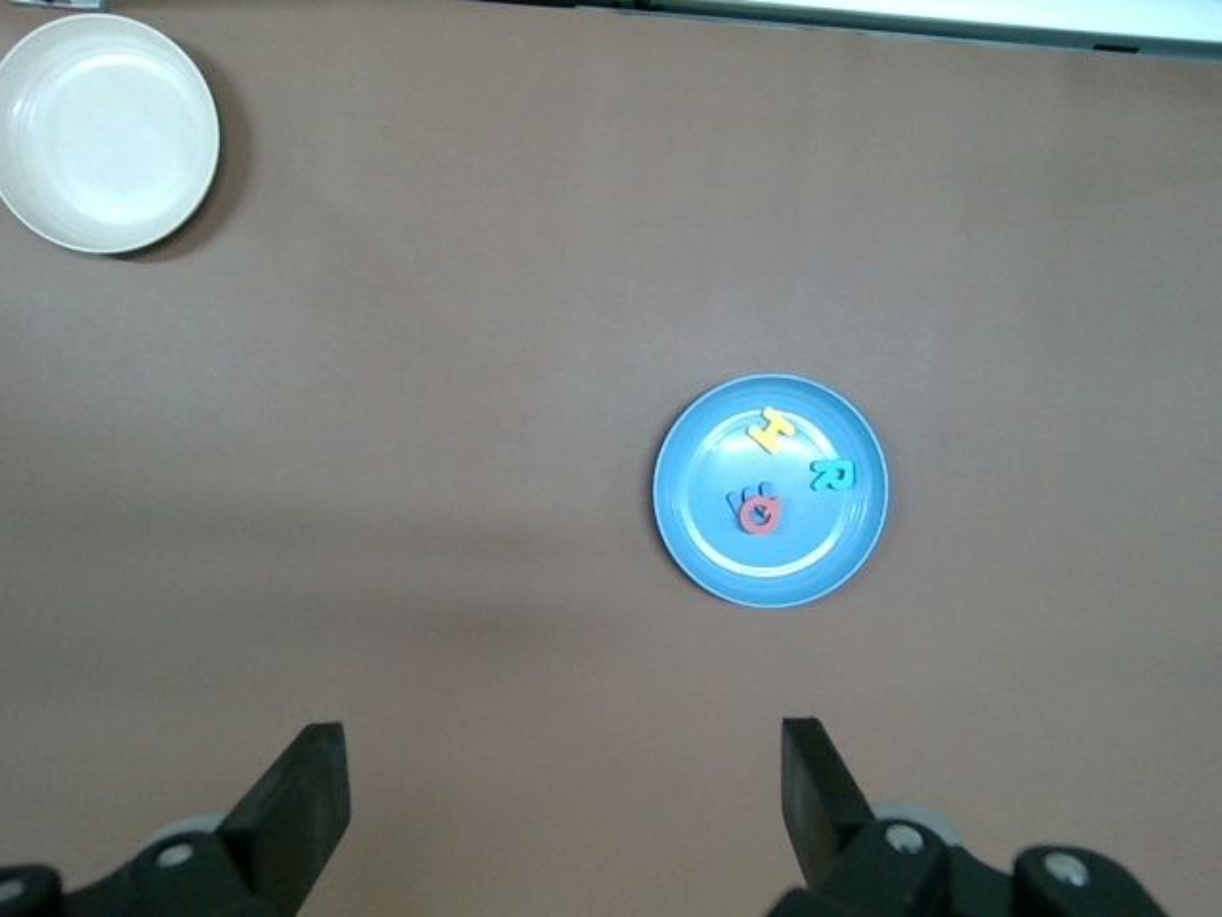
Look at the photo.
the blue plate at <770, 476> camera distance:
25.2 in.
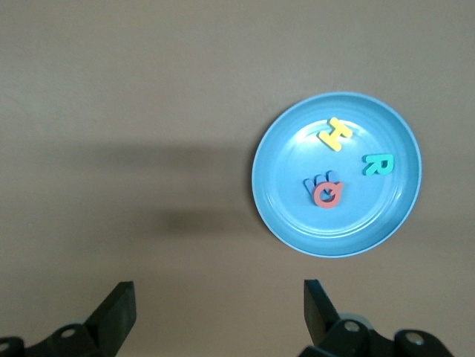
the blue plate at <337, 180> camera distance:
14.0 in.
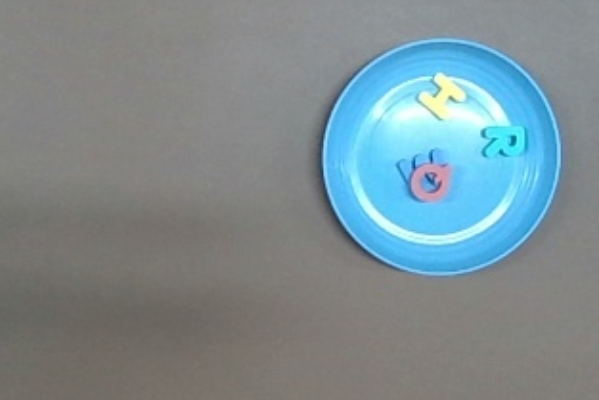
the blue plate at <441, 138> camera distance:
24.9 in.
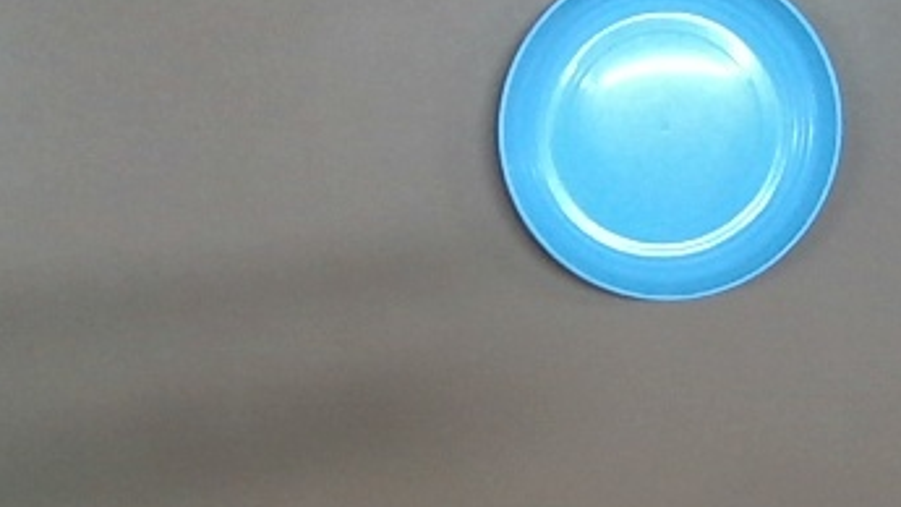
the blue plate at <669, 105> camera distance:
23.6 in.
